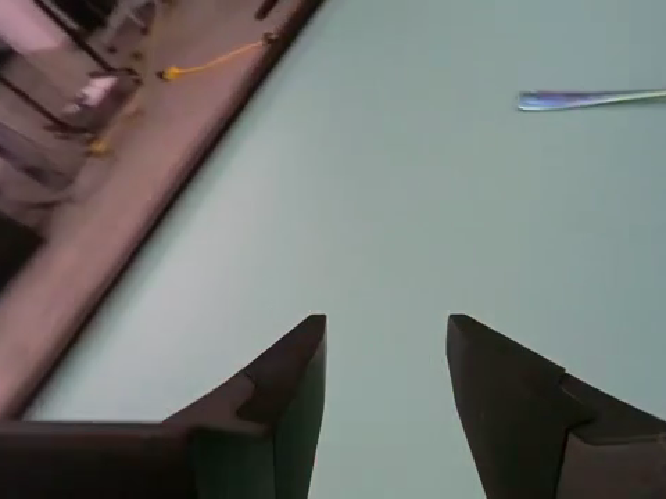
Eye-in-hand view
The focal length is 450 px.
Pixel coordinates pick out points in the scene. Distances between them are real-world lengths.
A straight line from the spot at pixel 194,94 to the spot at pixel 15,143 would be 1.11 metres long.
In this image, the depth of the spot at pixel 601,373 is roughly 0.21 metres.
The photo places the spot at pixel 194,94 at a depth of 2.59 metres.
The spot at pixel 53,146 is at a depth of 2.90 metres.
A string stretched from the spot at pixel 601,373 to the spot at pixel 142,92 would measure 3.31 metres.
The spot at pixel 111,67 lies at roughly 3.12 metres from the camera.
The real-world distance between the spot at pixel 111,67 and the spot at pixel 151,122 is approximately 0.81 metres.
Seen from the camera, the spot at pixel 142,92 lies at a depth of 3.00 metres.
